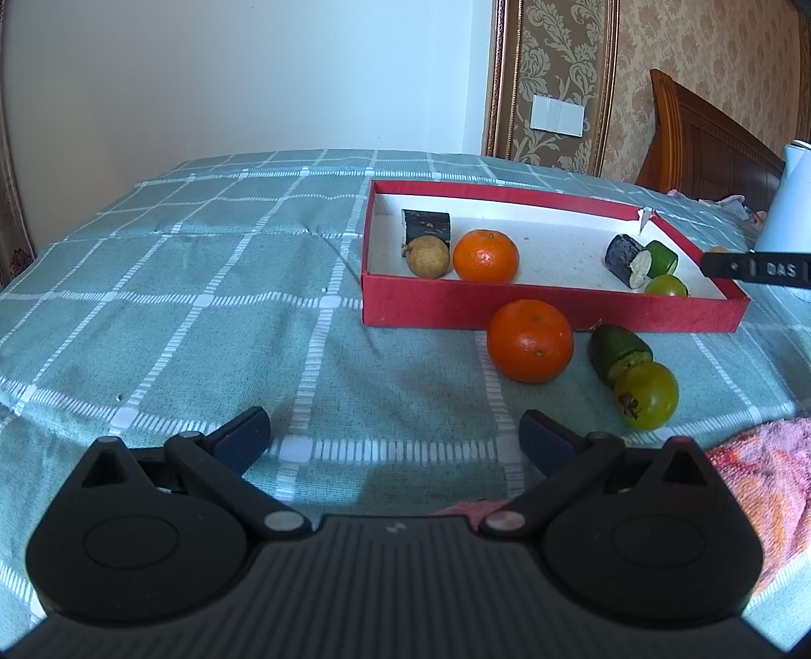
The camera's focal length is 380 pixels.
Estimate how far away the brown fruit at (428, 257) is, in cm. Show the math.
Real size ≈ 2.9 cm
Edge pixels: (405, 257), (449, 257)
Size in the image = 449 − 405 = 44 px
Depth = focal length × real size / size in the image = 380 × 2.9 / 44 = 25.0 cm
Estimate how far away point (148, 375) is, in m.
0.17
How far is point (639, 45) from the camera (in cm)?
74.0
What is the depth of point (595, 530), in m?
0.05
